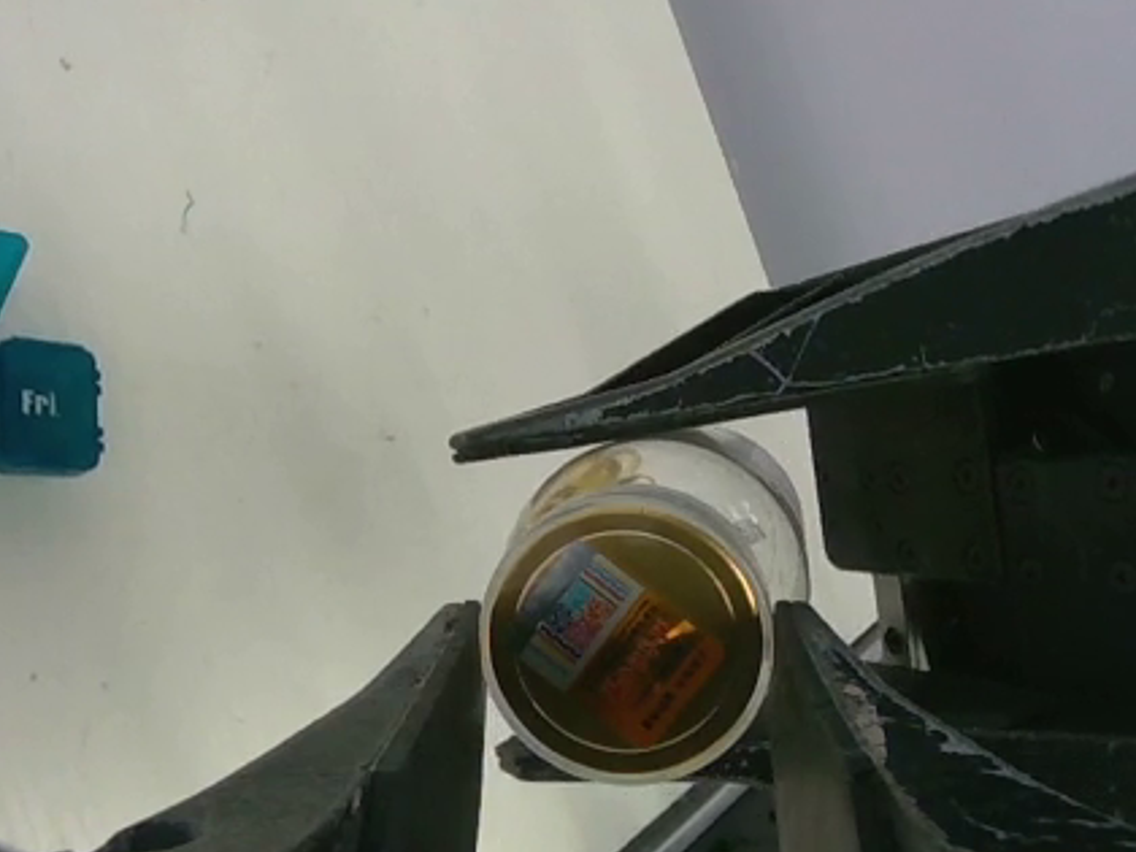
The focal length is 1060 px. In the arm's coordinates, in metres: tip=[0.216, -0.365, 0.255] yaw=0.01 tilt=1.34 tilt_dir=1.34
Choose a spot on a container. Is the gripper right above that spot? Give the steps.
Container: pixel (655, 553)
Spot straight below the gripper: (626, 626)
Gap right in the image ≈ -0.008 m, after correcting for the viewing angle (in raw pixels, the point is right of the landing spot)
Gap up in the image ≈ 0.006 m
Image right, in the arm's axes = (cos(yaw), sin(yaw)) = (cos(0.01), sin(0.01)) = (1.000, 0.010)
Image up, in the arm's axes = (-sin(yaw), cos(yaw)) = (-0.010, 1.000)
Move = gap right × image right + gap up × image up = -0.008 × (1.000, 0.010) + 0.006 × (-0.010, 1.000) = (-0.008, 0.006) m
New position = tip + move = (0.216, -0.365) + (-0.008, 0.006) = (0.208, -0.359) m
Length of the move = √((-0.008)² + 0.006²) = 0.010 m
Lined up (within 0.02 m)? 0.010 < 0.02, so yes
